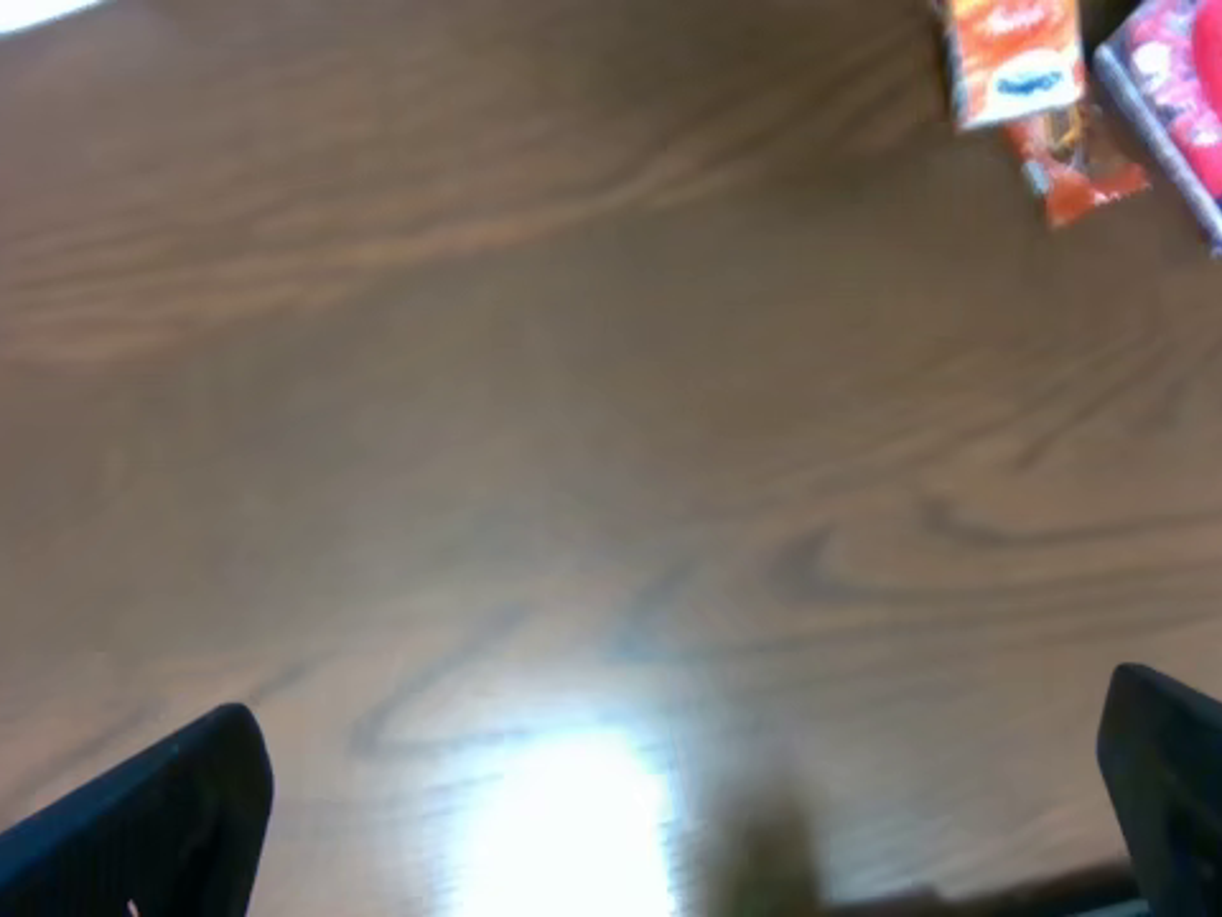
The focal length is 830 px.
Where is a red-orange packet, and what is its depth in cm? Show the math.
Pixel: (1083, 174)
Endpoints: (1028, 177), (1114, 138)
Apparent size = √((1114 - 1028)² + (177 - 138)²) = 94 px
Real size ≈ 4.6 cm
Distance from the camera = focal length × real size / apparent size = 830 × 4.6 / 94 = 40.6 cm
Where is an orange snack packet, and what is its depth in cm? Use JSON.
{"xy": [1014, 36], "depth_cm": 38.1}
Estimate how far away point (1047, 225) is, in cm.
42.5
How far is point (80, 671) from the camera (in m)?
0.423
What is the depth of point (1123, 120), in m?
0.416
